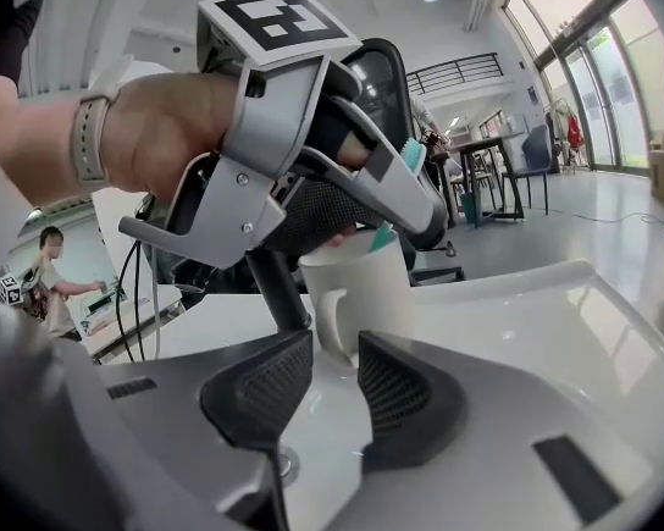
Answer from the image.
Which one is closer to the lens, the spot at pixel (295, 324) or the spot at pixel (389, 215), in this image? -> spot at pixel (389, 215)
Which one is closer to the lens, the spot at pixel (355, 307) or the spot at pixel (241, 239), in this image? -> spot at pixel (241, 239)
Which one is closer to the lens, the spot at pixel (443, 305) or the spot at pixel (337, 122), in this image? -> spot at pixel (337, 122)
How far back from the lens is the spot at pixel (292, 219), in cm? Number only. -> 14
What is the direct line distance between the spot at pixel (443, 305) and the spot at pixel (295, 324), in cm? Number only. -> 16
